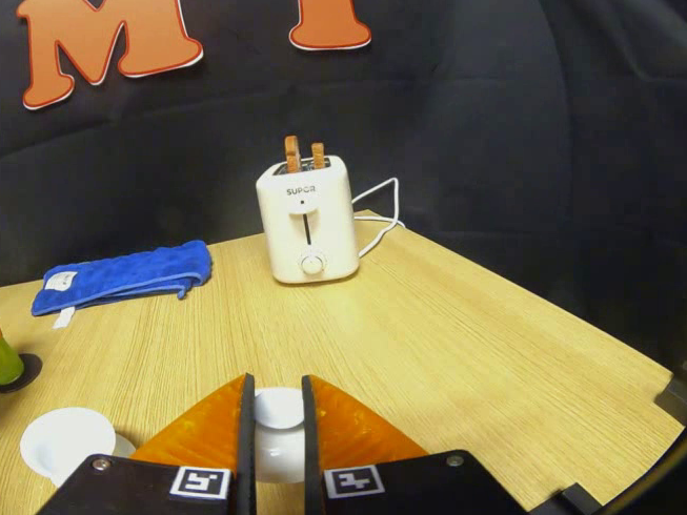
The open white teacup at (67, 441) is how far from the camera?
12.6 cm
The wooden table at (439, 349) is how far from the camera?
29.9 cm
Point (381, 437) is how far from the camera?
9.8 cm
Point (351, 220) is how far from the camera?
45.0 cm
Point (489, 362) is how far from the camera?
26.9 cm
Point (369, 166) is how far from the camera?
68.8 cm
